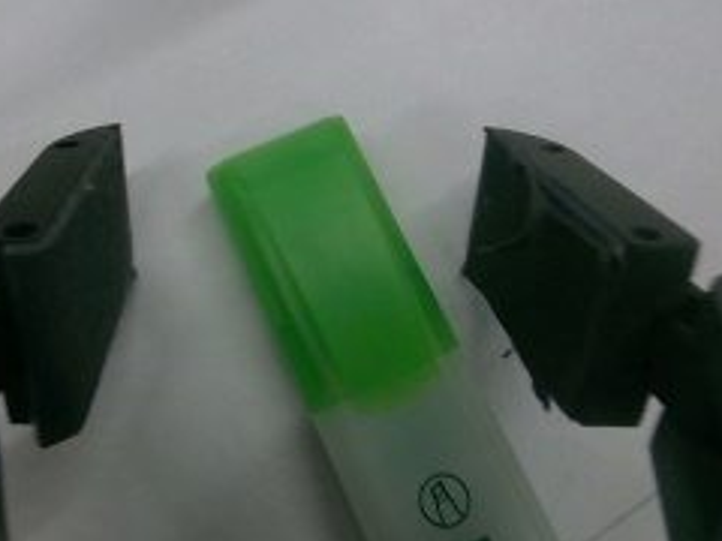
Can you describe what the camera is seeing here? A flat object with a translucent green end and a clear, pale body lies at an angle on a whitish surface. A small round black symbol is printed on the pale part. Dark gripper jaws are visible on the left and right.
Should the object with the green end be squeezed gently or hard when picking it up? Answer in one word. Gently
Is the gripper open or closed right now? The gripper is open.
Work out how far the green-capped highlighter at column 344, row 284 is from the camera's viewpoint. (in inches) 3.7 inches
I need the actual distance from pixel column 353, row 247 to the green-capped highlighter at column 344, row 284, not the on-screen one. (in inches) 0.2 inches
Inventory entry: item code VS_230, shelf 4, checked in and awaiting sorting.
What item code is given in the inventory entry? The item code is VS_230.
